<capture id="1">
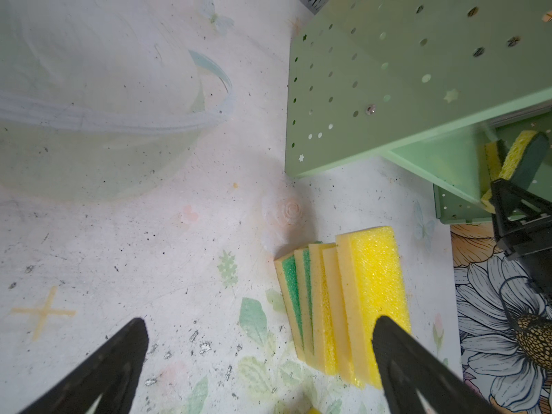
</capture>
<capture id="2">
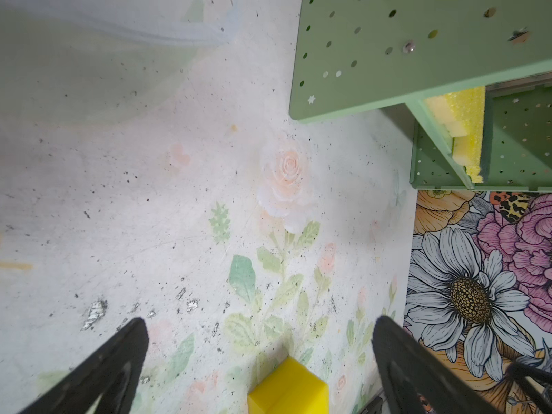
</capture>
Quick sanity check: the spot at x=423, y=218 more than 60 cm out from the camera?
Yes.
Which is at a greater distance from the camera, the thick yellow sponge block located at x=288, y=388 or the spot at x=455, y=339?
The spot at x=455, y=339 is further.
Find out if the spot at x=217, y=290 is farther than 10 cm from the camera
Yes.
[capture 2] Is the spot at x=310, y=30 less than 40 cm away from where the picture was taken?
Yes.
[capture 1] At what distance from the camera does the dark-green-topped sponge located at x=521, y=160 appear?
The dark-green-topped sponge located at x=521, y=160 sits about 37.5 cm away.
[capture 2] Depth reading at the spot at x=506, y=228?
Around 62.4 cm.
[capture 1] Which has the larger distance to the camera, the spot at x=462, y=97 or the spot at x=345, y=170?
The spot at x=345, y=170.
